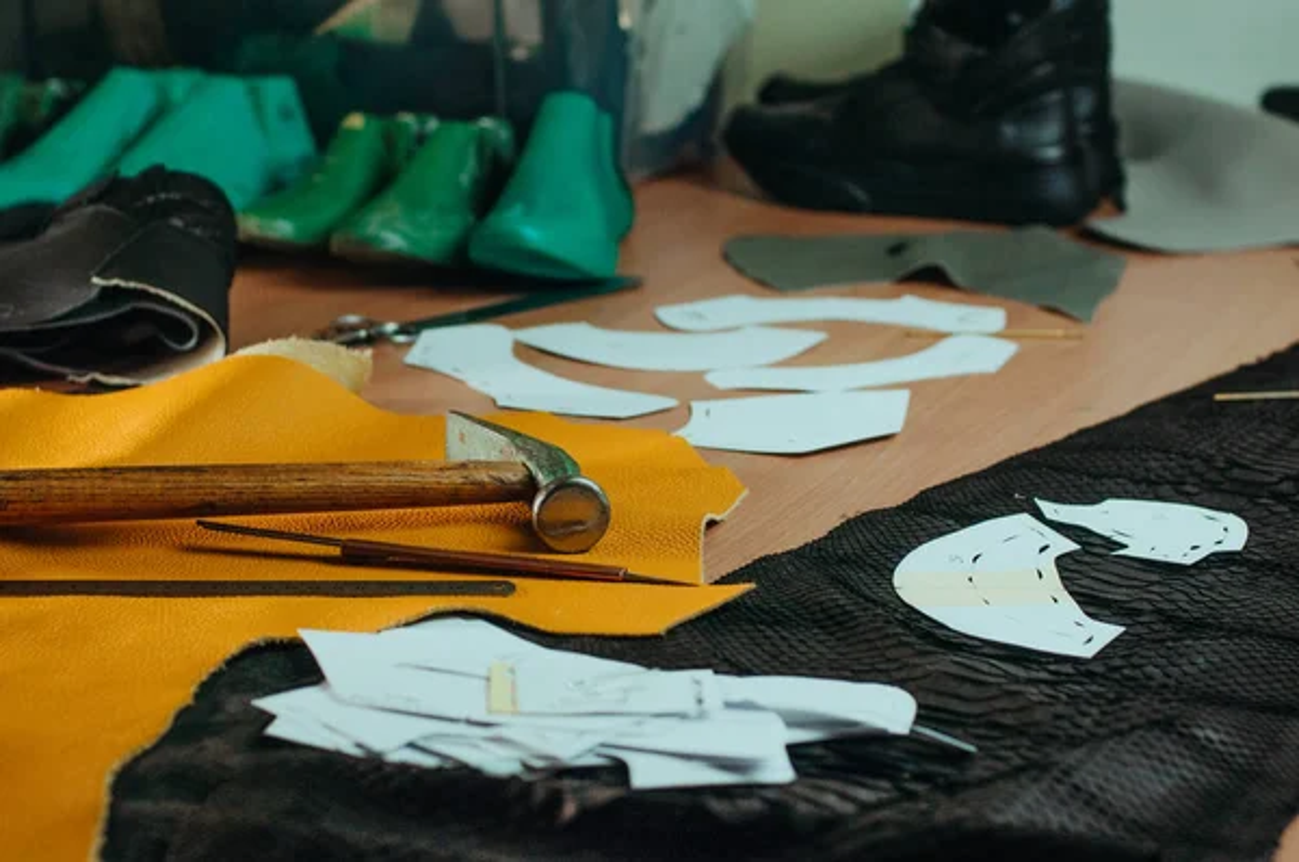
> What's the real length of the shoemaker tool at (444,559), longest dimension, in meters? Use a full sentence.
The object referred to as the shoemaker tool at (444,559) is roughly 0.219m long.
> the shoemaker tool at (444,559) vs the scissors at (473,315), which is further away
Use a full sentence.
Seen from the camera, of the shoemaker tool at (444,559) and the scissors at (473,315) the further one is the scissors.
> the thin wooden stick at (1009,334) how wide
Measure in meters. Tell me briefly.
Edge to edge, the thin wooden stick at (1009,334) spans 0.004m.
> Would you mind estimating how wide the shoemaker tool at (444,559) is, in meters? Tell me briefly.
Measured across, the shoemaker tool at (444,559) comes to 0.008m.
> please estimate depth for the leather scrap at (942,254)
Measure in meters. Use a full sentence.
The camera is separated from the leather scrap at (942,254) by 1.524m.
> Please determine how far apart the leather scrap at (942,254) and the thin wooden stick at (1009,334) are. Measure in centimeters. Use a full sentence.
Between the leather scrap at (942,254) and the thin wooden stick at (1009,334), the distance is 17.6cm.
